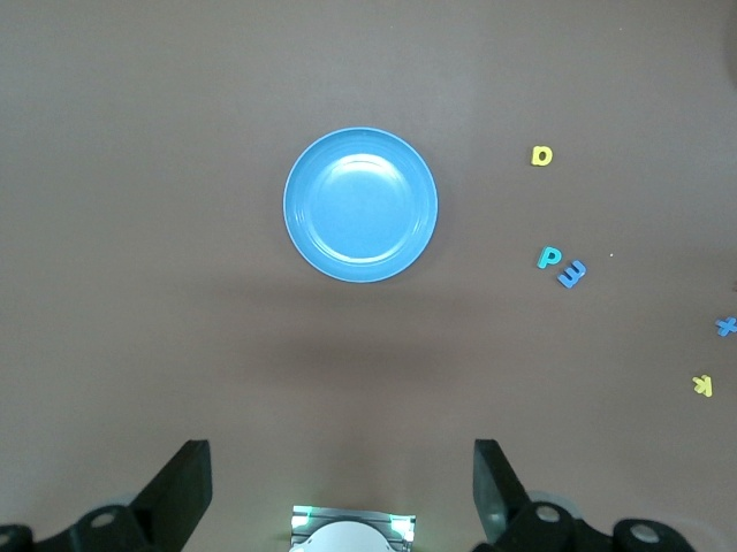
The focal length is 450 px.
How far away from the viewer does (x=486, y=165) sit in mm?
583

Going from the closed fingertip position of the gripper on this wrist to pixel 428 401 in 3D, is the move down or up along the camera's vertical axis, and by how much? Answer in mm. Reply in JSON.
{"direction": "down", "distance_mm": 115}

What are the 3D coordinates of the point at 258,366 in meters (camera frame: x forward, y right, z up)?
(0.639, -0.163, -0.122)

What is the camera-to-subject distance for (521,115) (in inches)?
22.39

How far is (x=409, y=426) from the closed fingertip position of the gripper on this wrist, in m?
0.52

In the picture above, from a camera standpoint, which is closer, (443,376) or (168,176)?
(168,176)

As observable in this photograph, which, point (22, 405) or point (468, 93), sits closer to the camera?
point (468, 93)

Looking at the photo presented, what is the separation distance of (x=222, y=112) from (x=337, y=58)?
160mm

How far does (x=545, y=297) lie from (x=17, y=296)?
2.407ft

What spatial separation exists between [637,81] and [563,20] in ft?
0.40

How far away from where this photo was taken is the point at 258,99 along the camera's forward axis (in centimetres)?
56.1

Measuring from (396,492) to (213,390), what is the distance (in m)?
0.32

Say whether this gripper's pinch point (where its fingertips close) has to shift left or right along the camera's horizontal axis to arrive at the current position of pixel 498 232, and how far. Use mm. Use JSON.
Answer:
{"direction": "right", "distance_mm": 180}

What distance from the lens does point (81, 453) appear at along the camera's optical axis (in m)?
0.67

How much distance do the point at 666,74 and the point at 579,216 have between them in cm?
20.1

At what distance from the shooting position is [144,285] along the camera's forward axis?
613mm

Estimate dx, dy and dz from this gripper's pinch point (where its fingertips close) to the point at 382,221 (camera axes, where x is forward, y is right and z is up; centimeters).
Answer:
(42.6, 2.5, 14.1)

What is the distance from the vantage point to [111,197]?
58.6 cm

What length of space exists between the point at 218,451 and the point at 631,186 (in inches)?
27.42

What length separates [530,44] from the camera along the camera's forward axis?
21.64 inches

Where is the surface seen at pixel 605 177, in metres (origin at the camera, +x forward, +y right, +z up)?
(0.587, 0.309, 0.137)

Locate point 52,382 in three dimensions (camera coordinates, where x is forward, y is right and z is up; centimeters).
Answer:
(64.3, -46.5, -14.8)

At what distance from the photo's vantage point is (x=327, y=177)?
0.58 m

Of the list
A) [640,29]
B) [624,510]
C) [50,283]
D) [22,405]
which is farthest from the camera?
[624,510]

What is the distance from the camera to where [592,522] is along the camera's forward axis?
698mm

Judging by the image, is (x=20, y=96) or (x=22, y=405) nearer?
(x=20, y=96)

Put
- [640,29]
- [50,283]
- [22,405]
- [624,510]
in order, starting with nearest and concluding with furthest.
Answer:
[640,29]
[50,283]
[22,405]
[624,510]
